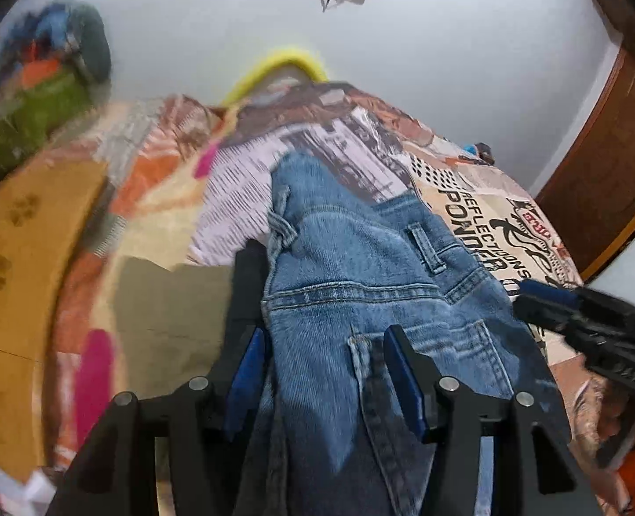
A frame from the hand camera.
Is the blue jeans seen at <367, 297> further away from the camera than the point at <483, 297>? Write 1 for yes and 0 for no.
0

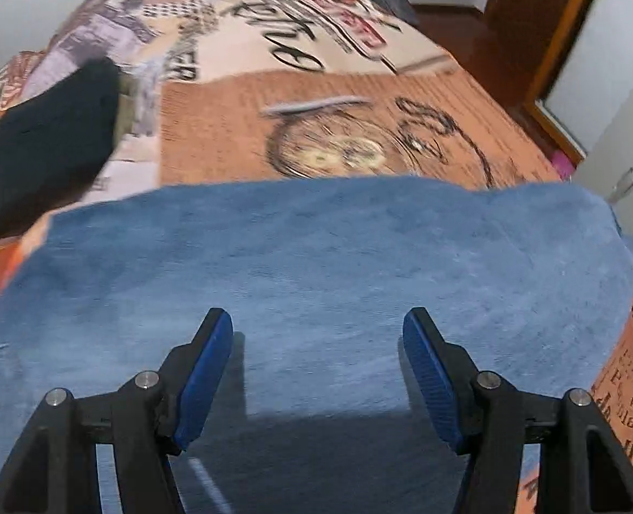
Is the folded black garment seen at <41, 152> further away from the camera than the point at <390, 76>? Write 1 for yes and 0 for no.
0

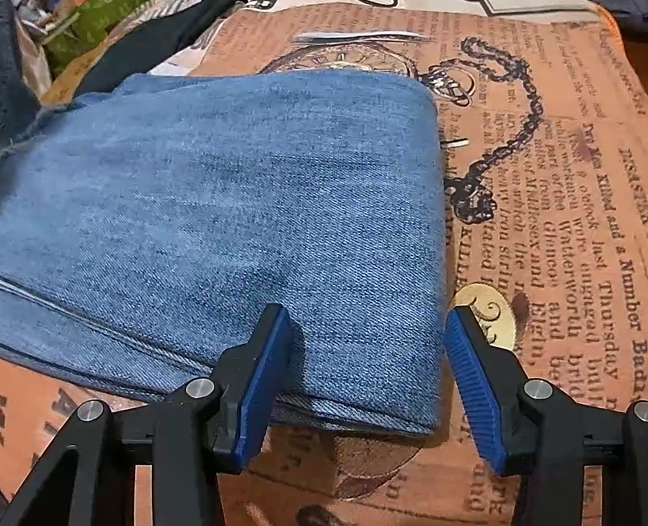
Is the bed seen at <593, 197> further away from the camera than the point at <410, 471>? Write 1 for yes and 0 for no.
1

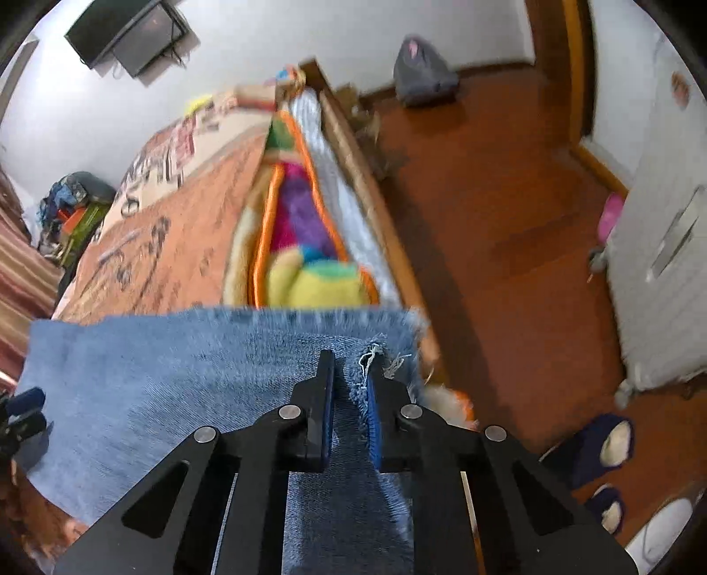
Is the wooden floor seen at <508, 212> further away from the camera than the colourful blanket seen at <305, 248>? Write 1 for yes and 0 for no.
1

